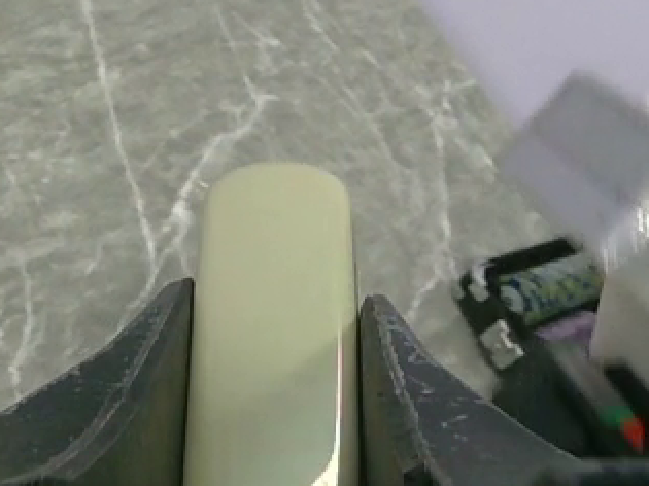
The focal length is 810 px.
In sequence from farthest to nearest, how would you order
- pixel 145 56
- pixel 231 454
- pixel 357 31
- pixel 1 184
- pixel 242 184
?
pixel 357 31
pixel 145 56
pixel 1 184
pixel 242 184
pixel 231 454

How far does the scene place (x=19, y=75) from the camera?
52.3 cm

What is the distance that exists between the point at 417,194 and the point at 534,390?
19.20 inches

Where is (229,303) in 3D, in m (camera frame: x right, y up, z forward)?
(-0.016, -0.010, 0.132)

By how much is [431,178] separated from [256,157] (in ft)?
0.53

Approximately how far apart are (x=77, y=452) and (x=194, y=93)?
0.53 meters

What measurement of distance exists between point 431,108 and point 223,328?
613 mm

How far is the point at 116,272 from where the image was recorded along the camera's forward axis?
1.578 ft

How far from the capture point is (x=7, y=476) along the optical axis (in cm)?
6.8

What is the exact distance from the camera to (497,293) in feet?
1.88

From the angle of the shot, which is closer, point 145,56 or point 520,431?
point 520,431

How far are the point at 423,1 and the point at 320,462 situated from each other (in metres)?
0.75

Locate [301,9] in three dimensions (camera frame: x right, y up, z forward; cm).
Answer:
(-2.0, 20.7, 70.8)

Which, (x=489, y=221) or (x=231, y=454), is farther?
(x=489, y=221)

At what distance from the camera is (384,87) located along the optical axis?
0.70 metres

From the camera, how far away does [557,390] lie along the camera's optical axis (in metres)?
0.16

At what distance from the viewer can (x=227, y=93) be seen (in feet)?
1.99

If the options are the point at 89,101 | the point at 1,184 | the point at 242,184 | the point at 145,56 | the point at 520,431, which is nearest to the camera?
the point at 520,431

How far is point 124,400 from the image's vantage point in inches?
3.66

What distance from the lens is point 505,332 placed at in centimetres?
56.0

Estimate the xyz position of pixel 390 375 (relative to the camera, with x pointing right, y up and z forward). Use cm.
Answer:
(0.8, -1.7, 10.5)

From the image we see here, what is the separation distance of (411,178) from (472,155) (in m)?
0.09

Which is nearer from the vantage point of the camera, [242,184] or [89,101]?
[242,184]
